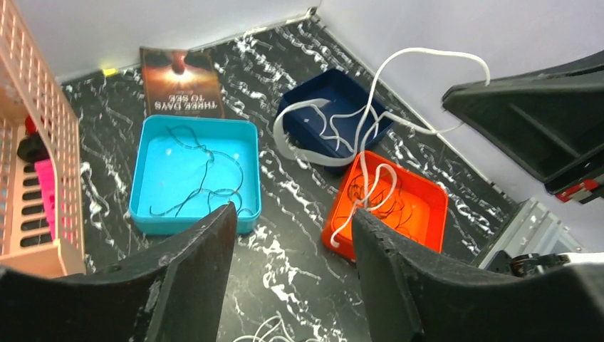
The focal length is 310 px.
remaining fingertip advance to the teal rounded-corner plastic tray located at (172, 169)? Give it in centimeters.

25.7 cm.

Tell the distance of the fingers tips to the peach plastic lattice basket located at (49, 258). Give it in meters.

0.359 m.

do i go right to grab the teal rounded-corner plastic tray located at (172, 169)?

No.

